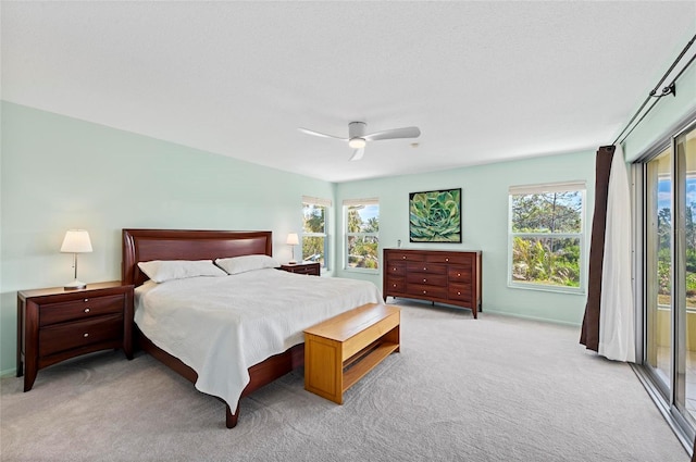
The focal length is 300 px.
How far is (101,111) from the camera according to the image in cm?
295

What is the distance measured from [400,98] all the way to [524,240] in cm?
347

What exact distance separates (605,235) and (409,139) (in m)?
2.33

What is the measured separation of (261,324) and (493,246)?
4.08 m

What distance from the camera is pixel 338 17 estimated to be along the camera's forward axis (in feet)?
5.36

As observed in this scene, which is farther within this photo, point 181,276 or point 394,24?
point 181,276

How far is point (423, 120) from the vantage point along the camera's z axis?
10.0 feet

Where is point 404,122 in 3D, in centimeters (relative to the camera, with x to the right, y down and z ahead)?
(57, -111, 309)

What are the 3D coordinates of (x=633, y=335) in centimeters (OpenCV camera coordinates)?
(283, 103, 300)

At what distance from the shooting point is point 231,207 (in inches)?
185

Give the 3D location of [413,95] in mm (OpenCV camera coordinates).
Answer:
(547, -1130, 2516)

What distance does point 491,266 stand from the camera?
16.4 feet

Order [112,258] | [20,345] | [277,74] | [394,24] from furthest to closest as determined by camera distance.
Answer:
[112,258] → [20,345] → [277,74] → [394,24]

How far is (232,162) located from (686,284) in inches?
202

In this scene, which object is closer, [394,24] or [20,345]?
[394,24]

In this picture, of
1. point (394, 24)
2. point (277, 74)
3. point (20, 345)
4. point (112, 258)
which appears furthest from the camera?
point (112, 258)

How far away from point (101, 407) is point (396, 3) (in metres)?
3.32

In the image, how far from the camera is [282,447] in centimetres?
186

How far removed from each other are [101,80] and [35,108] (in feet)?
4.00

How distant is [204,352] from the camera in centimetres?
221

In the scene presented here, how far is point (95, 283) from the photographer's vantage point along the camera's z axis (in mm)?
3264

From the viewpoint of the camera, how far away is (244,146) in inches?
160

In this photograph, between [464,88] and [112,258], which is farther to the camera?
[112,258]
